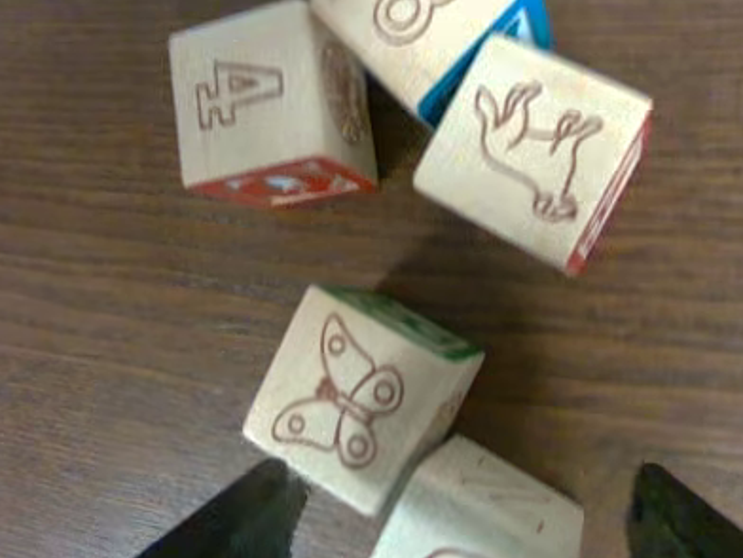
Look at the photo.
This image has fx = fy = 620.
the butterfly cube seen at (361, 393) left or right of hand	Left
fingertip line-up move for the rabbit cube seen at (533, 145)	Right by 13 millimeters / up by 47 millimeters
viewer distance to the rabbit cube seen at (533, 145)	102 millimeters
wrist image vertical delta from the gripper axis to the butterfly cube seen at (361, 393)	Up by 7 millimeters
